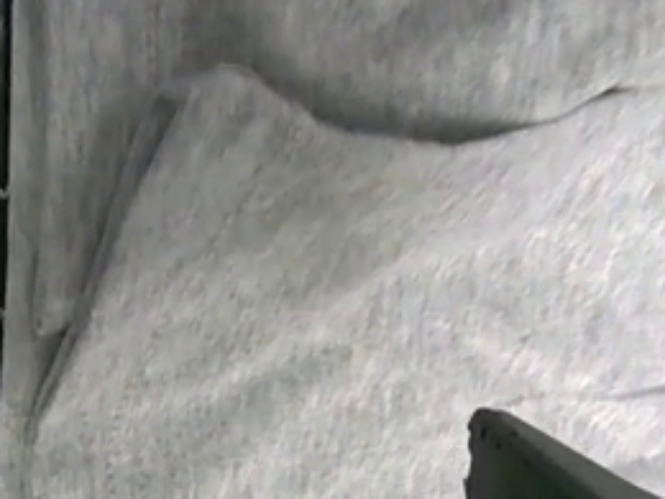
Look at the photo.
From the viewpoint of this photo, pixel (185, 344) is 17 cm away.
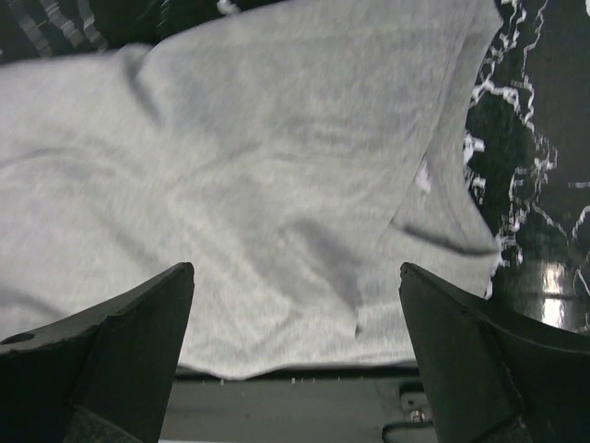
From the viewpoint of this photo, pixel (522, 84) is 21 cm away.
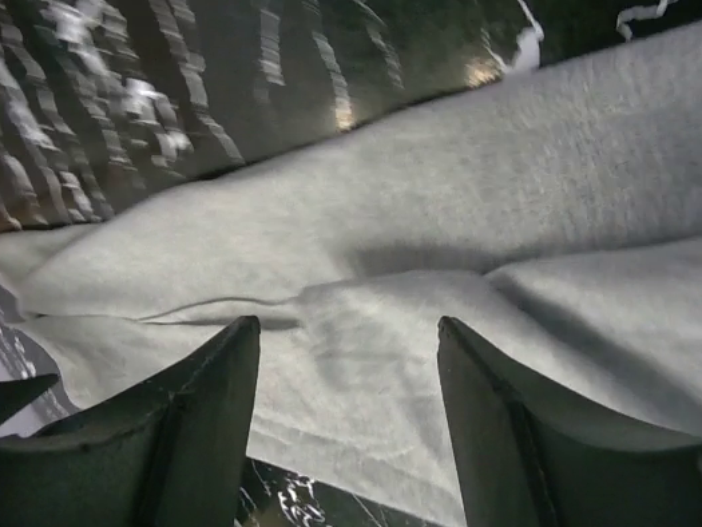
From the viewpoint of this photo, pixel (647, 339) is 17 cm away.
